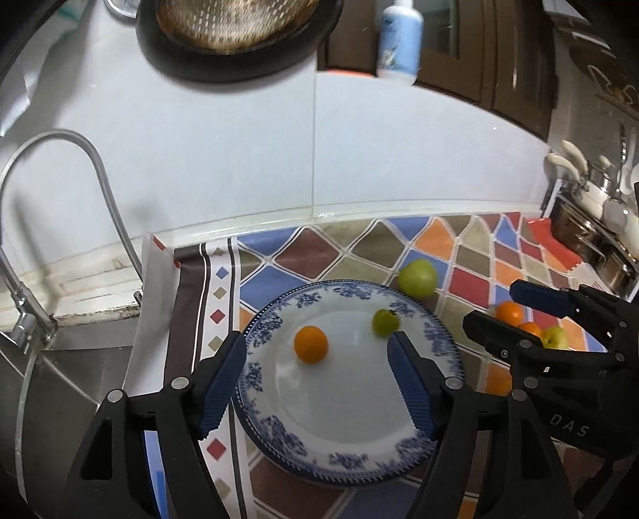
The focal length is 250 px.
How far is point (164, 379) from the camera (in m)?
0.195
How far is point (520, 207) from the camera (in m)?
0.460
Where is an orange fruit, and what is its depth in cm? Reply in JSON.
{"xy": [309, 343], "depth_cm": 20.6}
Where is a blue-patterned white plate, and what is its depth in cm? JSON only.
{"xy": [334, 420], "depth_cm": 17.4}
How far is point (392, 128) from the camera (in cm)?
28.4
